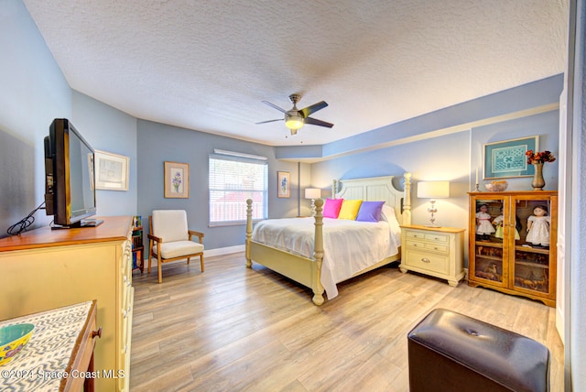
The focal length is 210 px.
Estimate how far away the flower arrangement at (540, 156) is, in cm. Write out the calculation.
Opposite edges: (526, 157), (555, 157)
Real span ≈ 32.7 cm
Apparent span = 555 - 526 = 29 px
Depth = focal length × real span / apparent span = 210 × 32.7 / 29 = 236.8 cm
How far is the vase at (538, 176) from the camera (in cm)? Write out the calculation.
Opposite edges: (538, 162), (538, 190)
Real span ≈ 32.2 cm
Apparent span = 190 - 162 = 28 px
Depth = focal length × real span / apparent span = 210 × 32.2 / 28 = 241.5 cm
